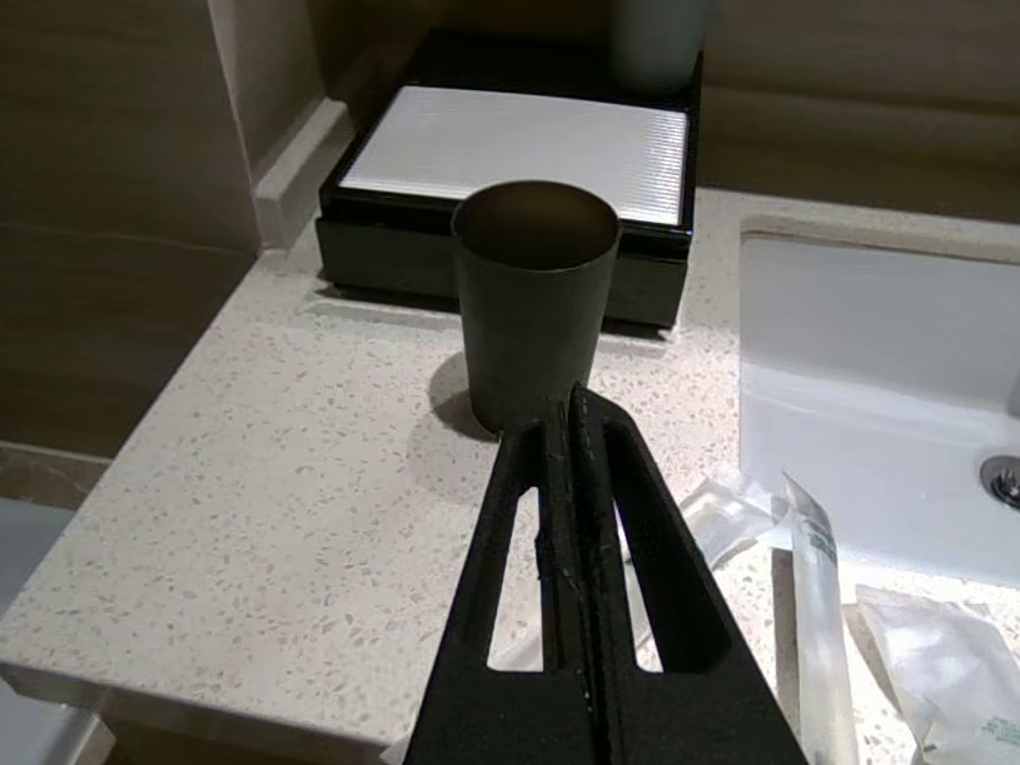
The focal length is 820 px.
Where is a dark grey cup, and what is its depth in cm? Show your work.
Location: (535, 302)
Edge pixels: (460, 313), (608, 297)
Apparent size = sqrt((608 - 460)**2 + (313 - 297)**2) = 149 px
Actual size ~ 6.8 cm
Depth = focal length * actual size / apparent size = 820 * 6.8 / 149 = 37.4 cm
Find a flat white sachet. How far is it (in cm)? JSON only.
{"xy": [964, 690], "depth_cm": 30.3}
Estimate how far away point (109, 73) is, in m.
0.47
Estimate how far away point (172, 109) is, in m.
0.47
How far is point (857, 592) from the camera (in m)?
0.35
